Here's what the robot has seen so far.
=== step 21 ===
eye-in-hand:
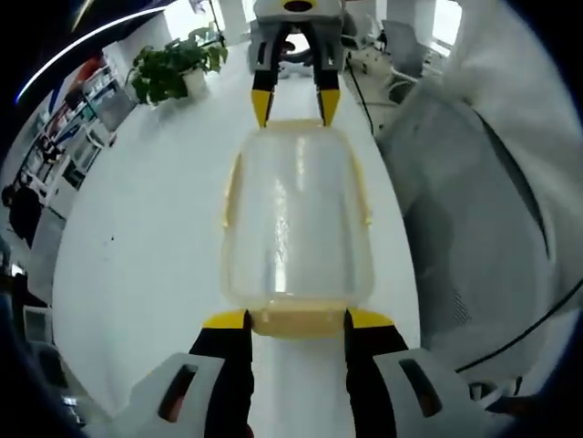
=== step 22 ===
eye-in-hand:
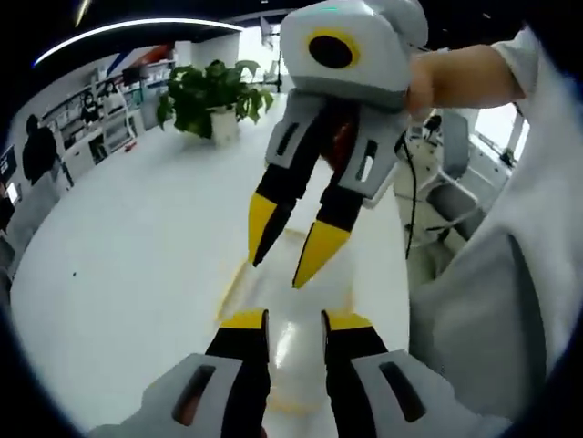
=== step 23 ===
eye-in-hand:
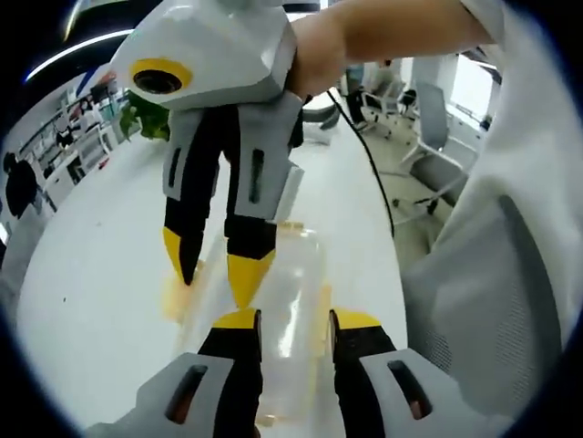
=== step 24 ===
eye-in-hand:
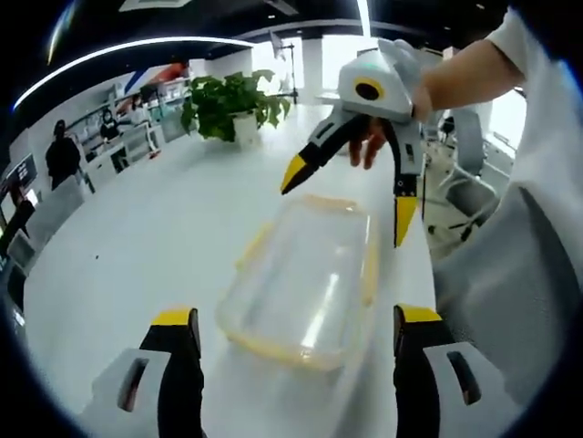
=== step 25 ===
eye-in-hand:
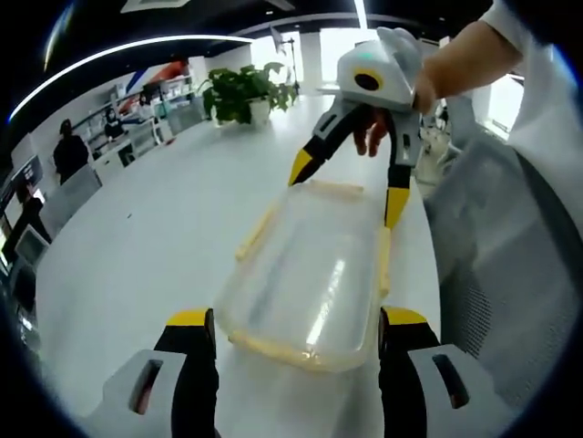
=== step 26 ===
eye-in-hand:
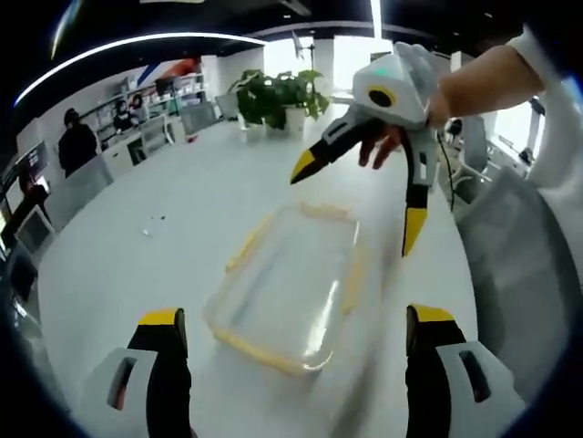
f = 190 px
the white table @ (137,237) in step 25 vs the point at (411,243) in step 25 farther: The white table @ (137,237) in step 25
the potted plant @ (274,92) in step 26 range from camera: 55.4 centimetres
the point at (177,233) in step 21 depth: 28.4 centimetres
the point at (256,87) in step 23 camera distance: 6.4 centimetres
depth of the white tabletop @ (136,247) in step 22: 25.7 centimetres
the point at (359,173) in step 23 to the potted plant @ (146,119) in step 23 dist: 59.5 centimetres
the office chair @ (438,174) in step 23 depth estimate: 91.1 centimetres
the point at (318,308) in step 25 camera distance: 15.7 centimetres
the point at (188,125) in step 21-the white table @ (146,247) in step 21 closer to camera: The white table @ (146,247) in step 21
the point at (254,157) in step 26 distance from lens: 54.8 centimetres
